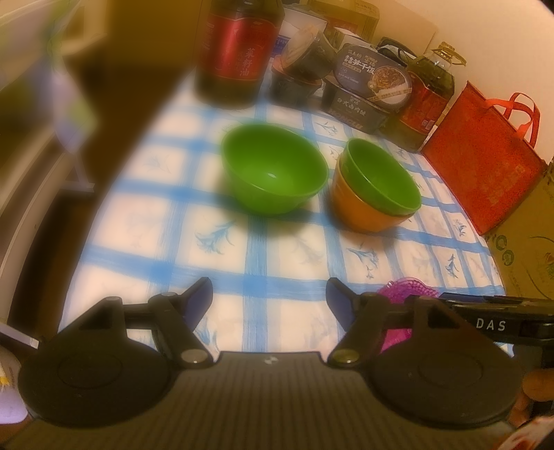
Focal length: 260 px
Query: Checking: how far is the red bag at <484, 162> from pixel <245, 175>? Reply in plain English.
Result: I'd say 61.1 centimeters.
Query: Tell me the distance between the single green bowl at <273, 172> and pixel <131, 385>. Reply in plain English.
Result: approx 36.9 centimeters
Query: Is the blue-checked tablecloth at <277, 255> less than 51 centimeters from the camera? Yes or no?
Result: yes
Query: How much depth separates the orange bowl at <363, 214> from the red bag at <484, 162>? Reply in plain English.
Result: 14.3 centimeters, approximately.
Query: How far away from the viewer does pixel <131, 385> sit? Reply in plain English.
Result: Pixel <131, 385> sits about 4.4 centimeters away.
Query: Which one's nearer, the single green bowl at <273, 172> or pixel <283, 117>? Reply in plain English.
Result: That's the single green bowl at <273, 172>.
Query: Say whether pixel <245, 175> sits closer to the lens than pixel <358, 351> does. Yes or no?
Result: no
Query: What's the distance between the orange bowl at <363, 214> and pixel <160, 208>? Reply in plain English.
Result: I'd say 27.8 centimeters.
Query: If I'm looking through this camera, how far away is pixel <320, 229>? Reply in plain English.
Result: 37.7 centimeters or so.
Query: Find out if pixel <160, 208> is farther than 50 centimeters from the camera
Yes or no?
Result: no
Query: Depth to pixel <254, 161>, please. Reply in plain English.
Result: It's about 38.5 centimeters away.
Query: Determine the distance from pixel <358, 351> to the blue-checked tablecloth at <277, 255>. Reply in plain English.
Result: The distance is about 26.8 centimeters.
